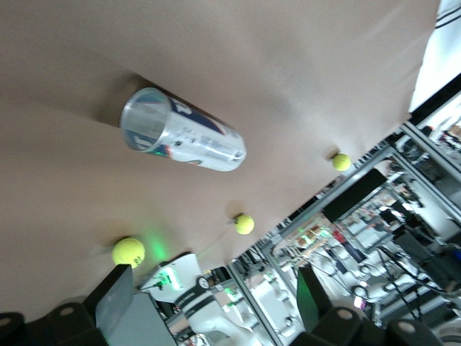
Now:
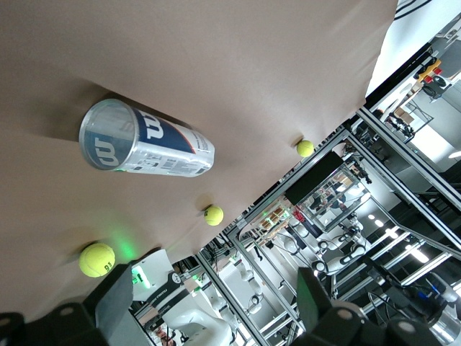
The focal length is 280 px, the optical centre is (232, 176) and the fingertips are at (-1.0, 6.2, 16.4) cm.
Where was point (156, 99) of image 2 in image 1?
[191, 93]
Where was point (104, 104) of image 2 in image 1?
[144, 91]
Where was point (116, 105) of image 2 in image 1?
[154, 93]
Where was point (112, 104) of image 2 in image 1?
[151, 92]
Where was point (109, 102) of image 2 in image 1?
[148, 90]
